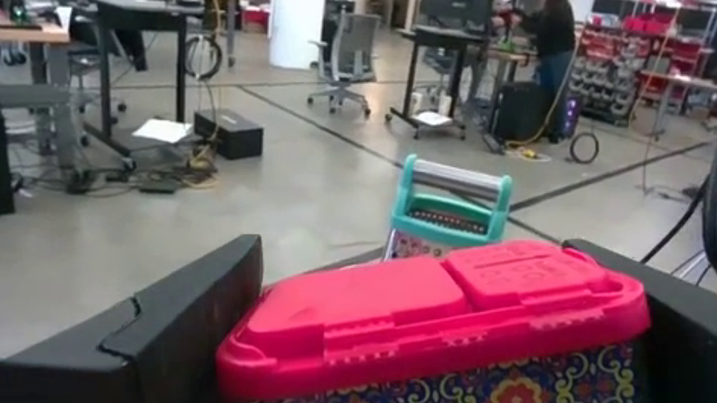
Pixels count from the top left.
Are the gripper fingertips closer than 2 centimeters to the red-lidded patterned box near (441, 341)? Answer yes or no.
No
